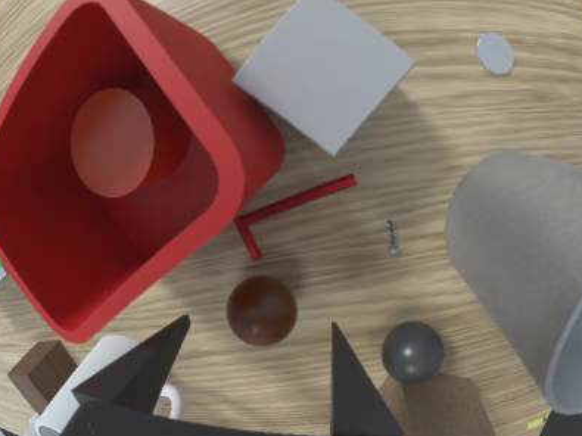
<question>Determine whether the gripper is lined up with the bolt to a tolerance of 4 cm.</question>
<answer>No.</answer>
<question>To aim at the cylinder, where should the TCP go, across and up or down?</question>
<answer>Left: 4.9 cm / up: 9.8 cm.</answer>
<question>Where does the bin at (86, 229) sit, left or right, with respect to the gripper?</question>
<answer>Left.</answer>
